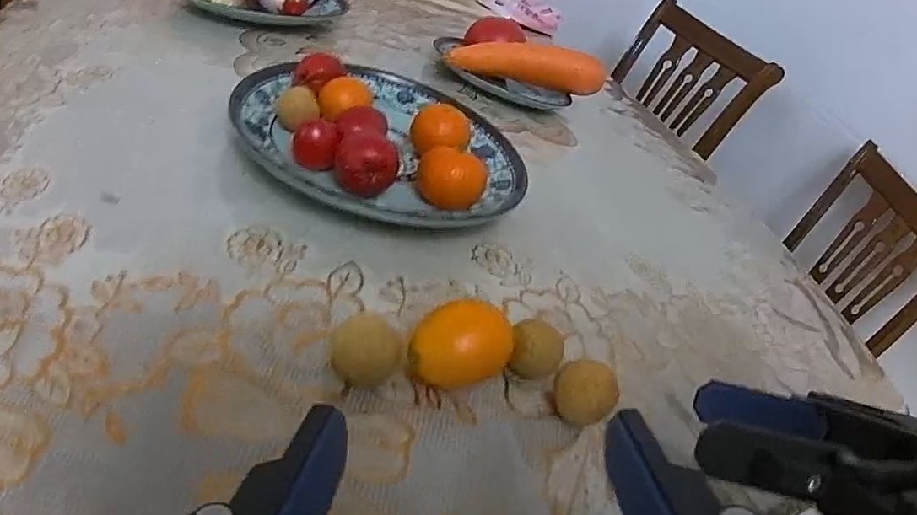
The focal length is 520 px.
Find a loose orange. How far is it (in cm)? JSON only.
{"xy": [457, 344], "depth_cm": 17.1}
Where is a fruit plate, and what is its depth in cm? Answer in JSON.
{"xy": [259, 133], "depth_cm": 24.4}
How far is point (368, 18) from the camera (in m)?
0.507
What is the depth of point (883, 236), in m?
0.853
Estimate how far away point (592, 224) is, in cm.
33.6
